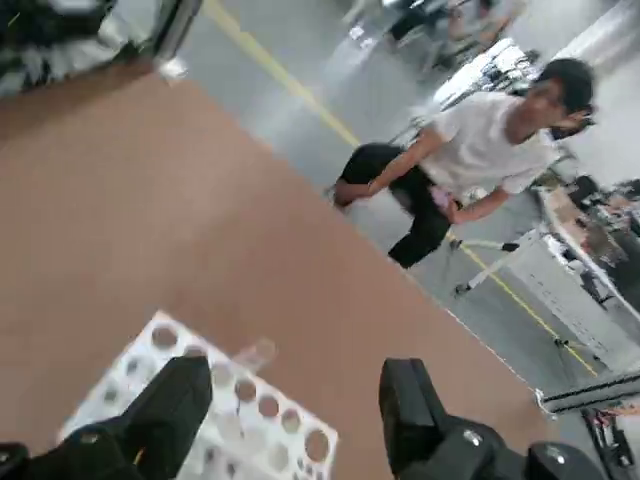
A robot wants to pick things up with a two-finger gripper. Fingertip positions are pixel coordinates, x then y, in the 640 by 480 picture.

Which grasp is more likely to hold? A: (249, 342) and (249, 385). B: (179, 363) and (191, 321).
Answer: A

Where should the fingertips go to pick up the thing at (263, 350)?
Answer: [[234, 340], [258, 383]]

